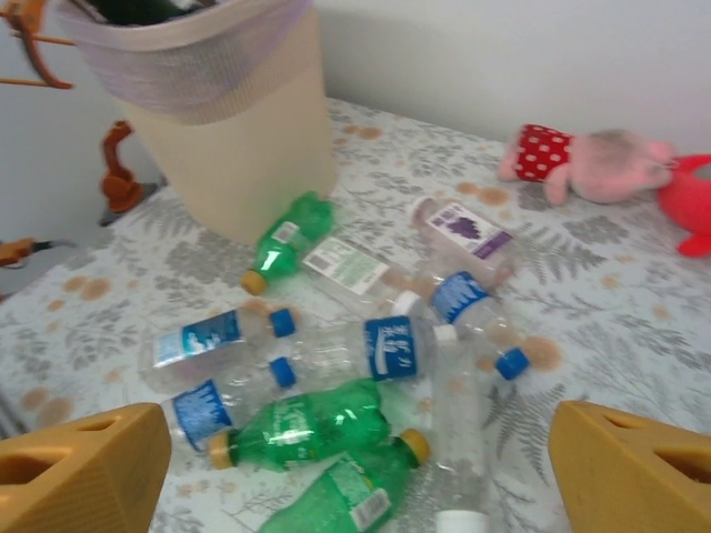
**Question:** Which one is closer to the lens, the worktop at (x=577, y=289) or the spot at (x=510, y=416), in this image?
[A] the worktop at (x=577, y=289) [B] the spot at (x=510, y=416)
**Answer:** B

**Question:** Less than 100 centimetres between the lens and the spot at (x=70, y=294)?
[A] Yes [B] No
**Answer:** A

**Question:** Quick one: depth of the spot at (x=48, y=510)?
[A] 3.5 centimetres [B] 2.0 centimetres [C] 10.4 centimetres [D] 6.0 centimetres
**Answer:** D

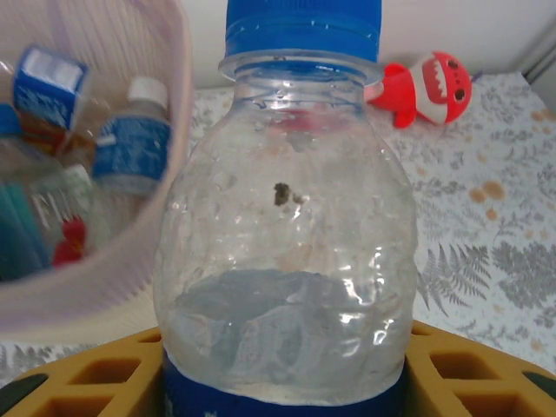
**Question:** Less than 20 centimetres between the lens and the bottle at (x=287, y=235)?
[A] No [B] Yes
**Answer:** B

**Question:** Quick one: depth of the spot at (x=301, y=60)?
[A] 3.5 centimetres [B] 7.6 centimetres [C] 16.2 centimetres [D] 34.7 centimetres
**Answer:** B

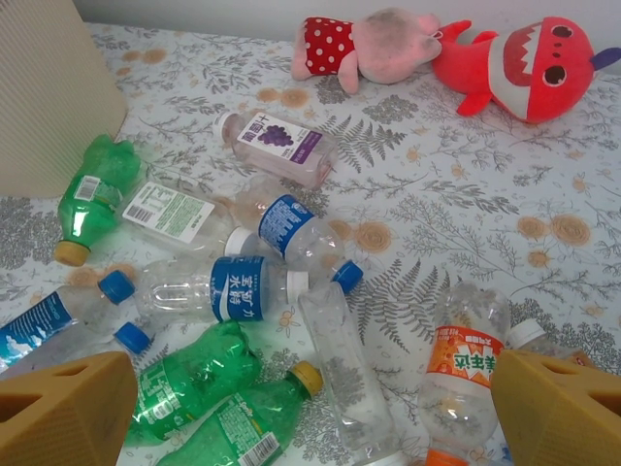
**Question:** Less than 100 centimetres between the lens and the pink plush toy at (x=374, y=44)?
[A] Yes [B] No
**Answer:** A

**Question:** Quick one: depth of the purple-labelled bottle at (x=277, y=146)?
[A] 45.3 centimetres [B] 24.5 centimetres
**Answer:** A

